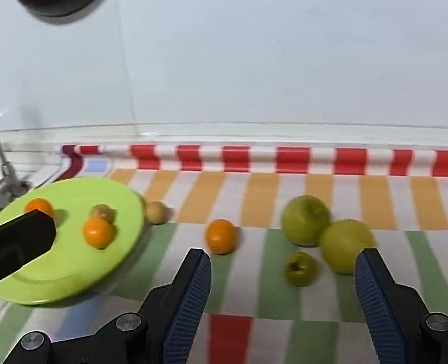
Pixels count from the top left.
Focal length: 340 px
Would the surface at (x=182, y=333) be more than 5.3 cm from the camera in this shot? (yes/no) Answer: Yes.
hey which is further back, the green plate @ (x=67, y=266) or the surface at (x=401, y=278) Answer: Depth comparison of the green plate @ (x=67, y=266) and the surface at (x=401, y=278): the farther is the green plate @ (x=67, y=266).
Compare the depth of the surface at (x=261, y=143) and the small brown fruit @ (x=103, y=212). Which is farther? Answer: Out of the surface at (x=261, y=143) and the small brown fruit @ (x=103, y=212), the one further from the camera is the surface at (x=261, y=143).
